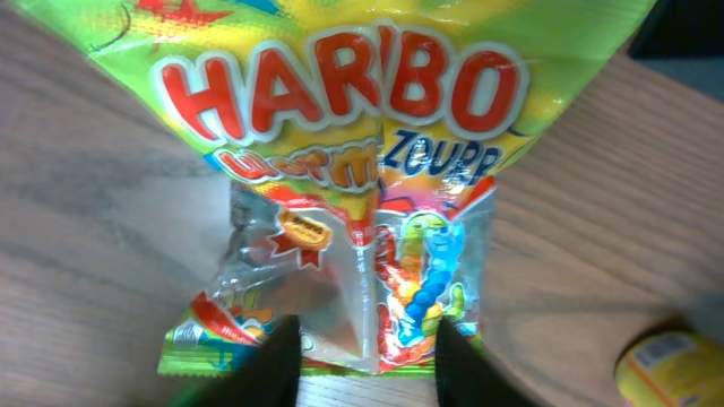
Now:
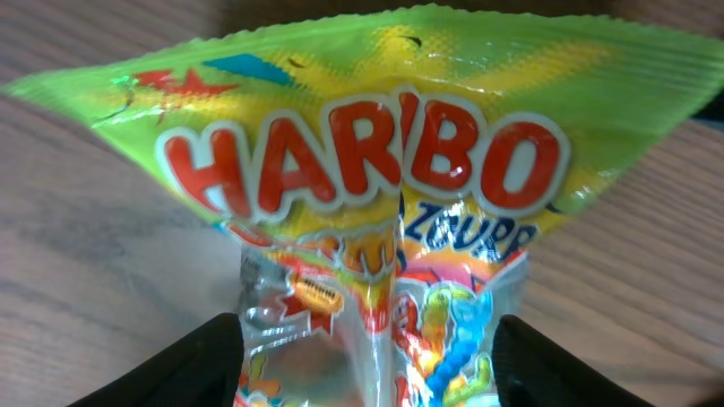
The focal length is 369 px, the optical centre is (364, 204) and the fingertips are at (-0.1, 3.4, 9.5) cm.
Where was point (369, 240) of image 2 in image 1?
[355, 154]
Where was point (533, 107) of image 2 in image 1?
[496, 38]
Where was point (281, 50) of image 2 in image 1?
out of view
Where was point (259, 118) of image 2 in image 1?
[249, 47]
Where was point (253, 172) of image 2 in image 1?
[246, 95]
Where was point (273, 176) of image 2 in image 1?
[264, 99]
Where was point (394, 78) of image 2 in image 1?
[372, 11]
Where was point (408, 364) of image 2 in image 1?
[389, 294]
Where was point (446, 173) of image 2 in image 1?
[420, 100]
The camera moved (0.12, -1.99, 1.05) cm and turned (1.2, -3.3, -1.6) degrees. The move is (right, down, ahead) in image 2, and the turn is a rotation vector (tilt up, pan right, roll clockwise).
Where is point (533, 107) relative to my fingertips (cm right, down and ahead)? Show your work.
In image 1: (496, 38)
Lens distortion: small
With the camera's turn undone = (496, 38) rotated by (-1.2, 3.3, 1.6) degrees = (524, 48)
Disparity in y = 48 - 107 = -59 px
Pixels from centre = 48 - 204 = -156 px
Depth = (focal length · move down - pixels from centre · move ahead) / disparity = (369 · (-1.99) - (-156) · 1.05) / (-59) = (-734.31 - (-163.8)) / (-59) = -570.51 / (-59) = 9.7 cm
Right of the camera = (x - centre x) · depth / focal length = (533 - 364) · 9.7 / 369 = 4.4 cm
Down from the camera = (y - centre y) · depth / focal length = (107 - 204) · 9.7 / 369 = -2.5 cm
From the fingertips = (right, down, depth) - fingertips = (4.4, -2.5, 9.7) - (-0.1, 3.4, 9.5) = (4.5, -5.9, 0.2) cm
Between the fingers? no
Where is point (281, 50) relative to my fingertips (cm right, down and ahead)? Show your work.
In image 1: out of view, so can't triangulate
Depth ≈ 8.2 cm
Right of the camera = (x - centre x) · depth / focal length = (281 - 364) · 8.2 / 369 = -1.8 cm
Down from the camera = (y - centre y) · depth / focal length = (50 - 204) · 8.2 / 369 = -3.4 cm
From the fingertips = (right, down, depth) - fingertips = (-1.8, -3.4, 8.2) - (-0.1, 3.4, 9.5) = (-1.7, -6.8, -1.3) cm
Between the fingers? no
